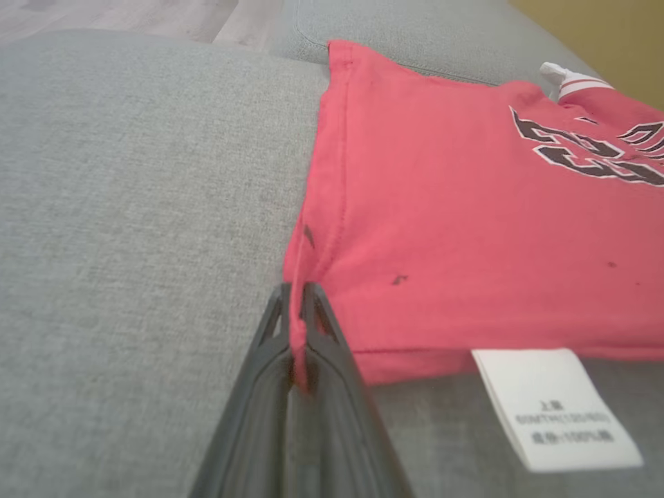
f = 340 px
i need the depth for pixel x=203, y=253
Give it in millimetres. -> About 121 mm
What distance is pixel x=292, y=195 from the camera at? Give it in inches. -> About 6.0 in
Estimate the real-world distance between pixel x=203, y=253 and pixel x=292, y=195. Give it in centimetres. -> About 5.0 cm
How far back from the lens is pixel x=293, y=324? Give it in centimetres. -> About 8.4 cm
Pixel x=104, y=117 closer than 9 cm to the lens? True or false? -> False
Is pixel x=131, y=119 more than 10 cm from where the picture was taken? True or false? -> True
